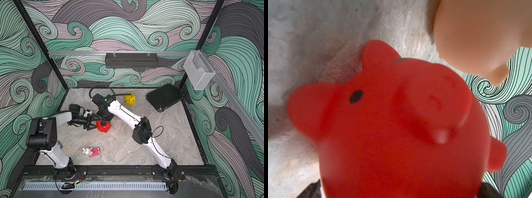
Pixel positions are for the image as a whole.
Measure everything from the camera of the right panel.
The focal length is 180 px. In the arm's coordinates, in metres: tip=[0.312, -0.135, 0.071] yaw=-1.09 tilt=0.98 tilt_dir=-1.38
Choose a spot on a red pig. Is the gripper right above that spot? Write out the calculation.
Red pig: pixel (393, 140)
Going straight down, the gripper lands at: (318, 127)
Gap right in the image: about 0.003 m
Gap up in the image: about 0.033 m (measured in the arm's xy plane; from this camera angle, the point appears below the landing spot)
Image right, in the arm's axes = (cos(yaw), sin(yaw)) = (cos(-1.09), sin(-1.09)) = (0.462, -0.887)
Image up, in the arm's axes = (-sin(yaw), cos(yaw)) = (0.887, 0.462)
Move = gap right * image right + gap up * image up = 0.003 * (0.462, -0.887) + 0.033 * (0.887, 0.462) = (0.031, 0.013) m
New position = tip + move = (0.312, -0.135) + (0.031, 0.013) = (0.343, -0.122) m
Distance to move = sqrt(0.031^2 + 0.013^2) = 0.034 m
Lined up (within 0.02 m)? 0.034 >= 0.02, so no
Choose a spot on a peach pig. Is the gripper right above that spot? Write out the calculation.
Peach pig: pixel (486, 13)
Going straight down, the gripper lands at: (318, 127)
Gap right in the image: about 0.152 m
Gap up in the image: about 0.039 m
Image right, in the arm's axes = (cos(yaw), sin(yaw)) = (cos(-1.09), sin(-1.09)) = (0.462, -0.887)
Image up, in the arm's axes = (-sin(yaw), cos(yaw)) = (0.887, 0.462)
Move = gap right * image right + gap up * image up = 0.152 * (0.462, -0.887) + 0.039 * (0.887, 0.462) = (0.105, -0.117) m
New position = tip + move = (0.312, -0.135) + (0.105, -0.117) = (0.417, -0.252) m
Distance to move = sqrt(0.105^2 + (-0.117)^2) = 0.157 m
Lined up (within 0.02 m)? 0.157 >= 0.02, so no
